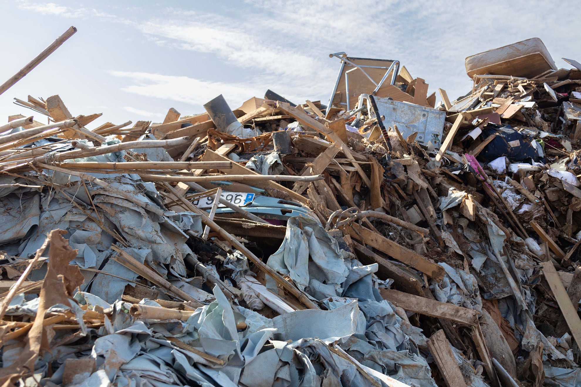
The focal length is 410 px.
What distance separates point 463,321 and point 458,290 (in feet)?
2.26

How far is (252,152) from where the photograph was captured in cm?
695

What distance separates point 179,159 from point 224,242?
3084 mm

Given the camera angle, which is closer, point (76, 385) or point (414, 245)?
point (76, 385)

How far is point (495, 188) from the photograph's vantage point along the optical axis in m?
7.46

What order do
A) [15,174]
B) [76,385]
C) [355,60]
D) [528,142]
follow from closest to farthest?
1. [76,385]
2. [15,174]
3. [528,142]
4. [355,60]

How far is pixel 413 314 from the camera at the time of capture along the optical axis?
14.7 ft

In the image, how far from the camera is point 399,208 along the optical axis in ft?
21.4

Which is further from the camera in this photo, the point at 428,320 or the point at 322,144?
the point at 322,144

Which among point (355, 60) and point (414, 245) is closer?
point (414, 245)

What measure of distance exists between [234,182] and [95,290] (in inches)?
109

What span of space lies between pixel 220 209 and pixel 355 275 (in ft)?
5.84

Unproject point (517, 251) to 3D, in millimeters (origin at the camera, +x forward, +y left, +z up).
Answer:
(6285, -3503, -904)

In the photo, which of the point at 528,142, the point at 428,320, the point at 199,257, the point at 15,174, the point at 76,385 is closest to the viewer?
the point at 76,385

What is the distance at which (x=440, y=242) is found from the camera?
589 cm

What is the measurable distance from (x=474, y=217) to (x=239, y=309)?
431 cm

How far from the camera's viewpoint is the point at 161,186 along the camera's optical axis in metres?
4.39

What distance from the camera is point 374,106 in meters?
8.27

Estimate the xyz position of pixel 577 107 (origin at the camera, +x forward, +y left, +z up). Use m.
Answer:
(10.85, -7.64, 2.29)

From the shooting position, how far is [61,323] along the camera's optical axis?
2004 millimetres

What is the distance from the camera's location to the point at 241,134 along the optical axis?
735 cm

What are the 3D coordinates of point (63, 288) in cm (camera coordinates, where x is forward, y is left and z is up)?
(185, 103, -43)

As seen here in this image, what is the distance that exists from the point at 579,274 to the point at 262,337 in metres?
5.87
